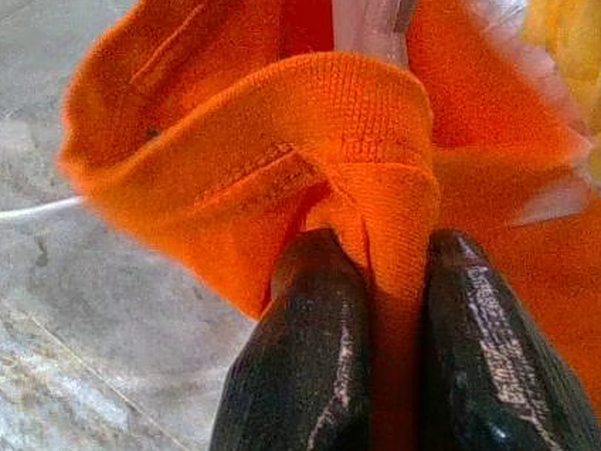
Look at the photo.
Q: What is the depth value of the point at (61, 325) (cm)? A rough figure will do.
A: About 85 centimeters
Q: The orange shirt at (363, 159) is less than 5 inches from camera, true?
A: Yes
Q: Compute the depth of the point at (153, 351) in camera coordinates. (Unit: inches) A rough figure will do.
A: About 32 inches
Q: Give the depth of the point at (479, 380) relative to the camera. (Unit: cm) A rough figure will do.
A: About 6 centimeters
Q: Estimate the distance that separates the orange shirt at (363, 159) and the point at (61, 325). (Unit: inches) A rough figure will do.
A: About 34 inches
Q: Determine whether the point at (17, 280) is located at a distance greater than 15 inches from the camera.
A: Yes
